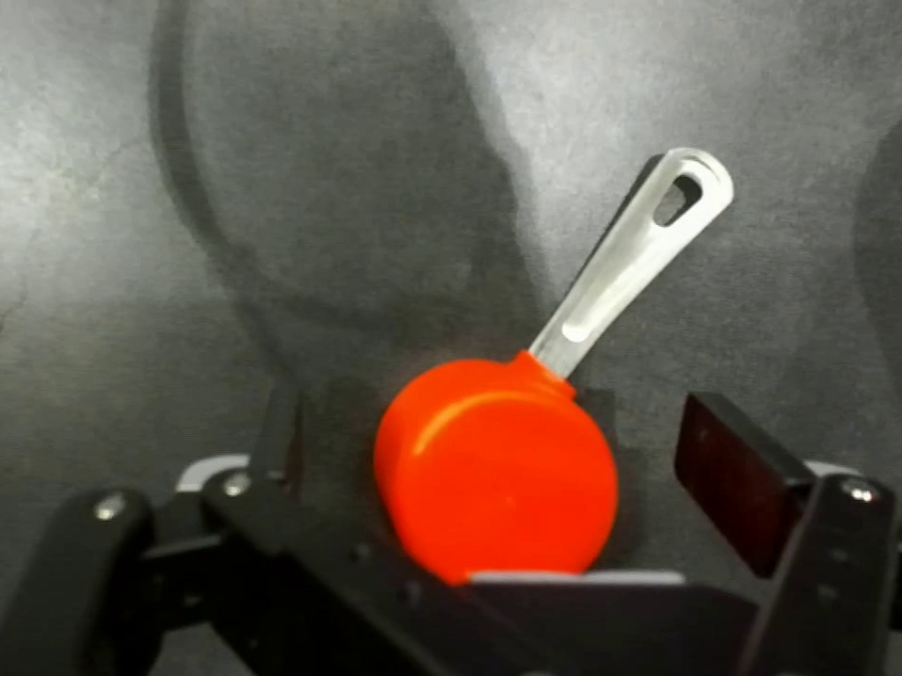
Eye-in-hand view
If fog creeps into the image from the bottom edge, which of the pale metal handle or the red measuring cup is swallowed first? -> the red measuring cup
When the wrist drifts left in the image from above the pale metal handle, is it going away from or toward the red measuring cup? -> toward
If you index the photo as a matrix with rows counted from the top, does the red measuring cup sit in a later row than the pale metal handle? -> yes
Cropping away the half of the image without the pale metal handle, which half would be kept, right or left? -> right
